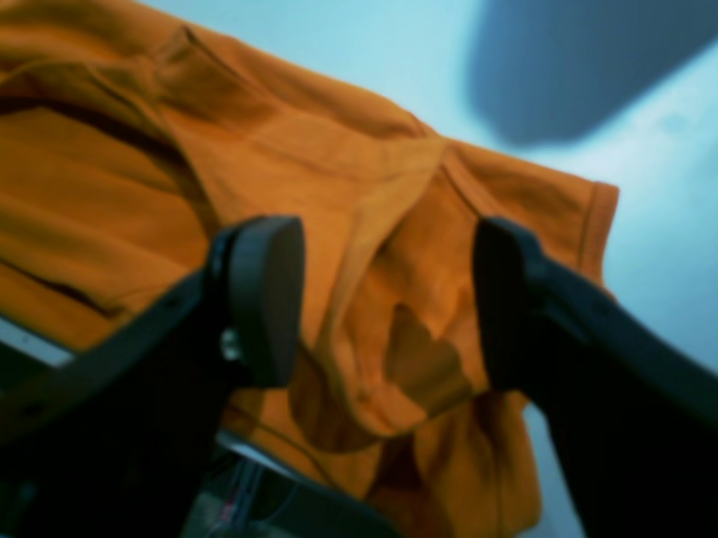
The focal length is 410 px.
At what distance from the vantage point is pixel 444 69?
18.8 centimetres

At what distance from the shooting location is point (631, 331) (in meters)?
0.06

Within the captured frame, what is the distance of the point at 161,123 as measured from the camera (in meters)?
0.17

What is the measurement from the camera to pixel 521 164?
0.515 feet

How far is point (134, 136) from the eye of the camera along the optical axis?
0.19m

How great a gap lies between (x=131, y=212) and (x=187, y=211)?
27mm

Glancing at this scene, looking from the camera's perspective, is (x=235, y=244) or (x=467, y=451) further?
(x=467, y=451)

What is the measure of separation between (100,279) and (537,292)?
0.18m

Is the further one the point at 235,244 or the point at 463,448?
the point at 463,448

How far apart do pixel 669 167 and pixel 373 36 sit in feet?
0.48

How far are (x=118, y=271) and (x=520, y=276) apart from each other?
169mm

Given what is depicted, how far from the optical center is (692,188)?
16.4cm

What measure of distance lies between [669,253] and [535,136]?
7.5cm

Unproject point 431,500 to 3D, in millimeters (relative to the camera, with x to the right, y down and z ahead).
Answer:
(28, 88, 154)

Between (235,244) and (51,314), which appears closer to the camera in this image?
(235,244)

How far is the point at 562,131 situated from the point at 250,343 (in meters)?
0.16

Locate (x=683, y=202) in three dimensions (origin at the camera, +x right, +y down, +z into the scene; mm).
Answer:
(137, -28, 164)

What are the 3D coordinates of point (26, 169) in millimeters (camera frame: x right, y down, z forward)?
(-157, -47, 203)

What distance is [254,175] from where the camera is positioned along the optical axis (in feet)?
0.55

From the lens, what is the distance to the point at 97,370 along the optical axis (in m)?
0.06

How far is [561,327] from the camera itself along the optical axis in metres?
0.07
